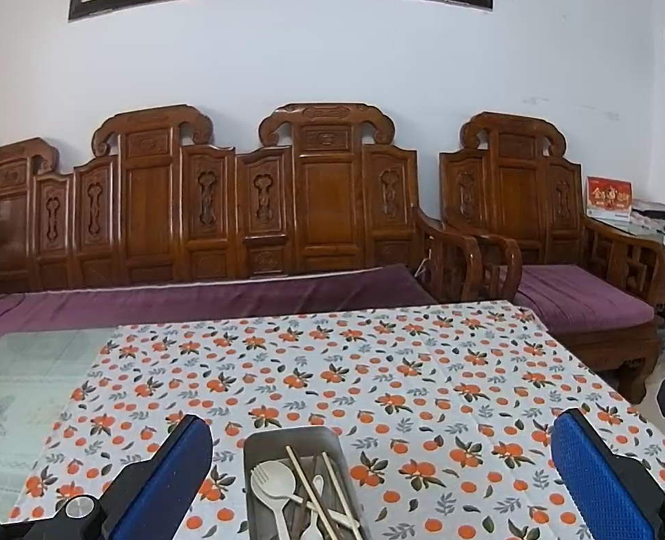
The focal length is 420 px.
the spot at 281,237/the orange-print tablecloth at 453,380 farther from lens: spot at 281,237
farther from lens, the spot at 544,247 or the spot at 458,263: spot at 544,247
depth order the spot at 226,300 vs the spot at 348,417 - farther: spot at 226,300
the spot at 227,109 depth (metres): 1.57
